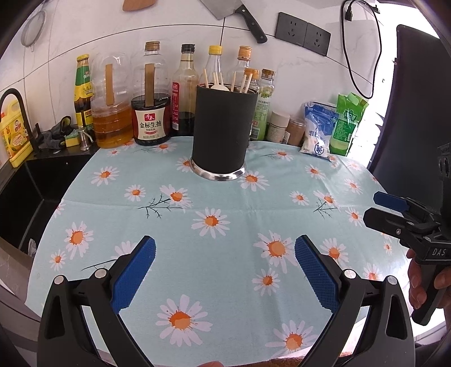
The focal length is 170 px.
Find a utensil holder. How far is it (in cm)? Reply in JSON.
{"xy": [224, 115], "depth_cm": 25.3}
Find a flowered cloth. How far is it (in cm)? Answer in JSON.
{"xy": [226, 292], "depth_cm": 17.9}
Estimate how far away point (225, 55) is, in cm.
35.5
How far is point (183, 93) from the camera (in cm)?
35.9
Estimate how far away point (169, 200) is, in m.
0.28
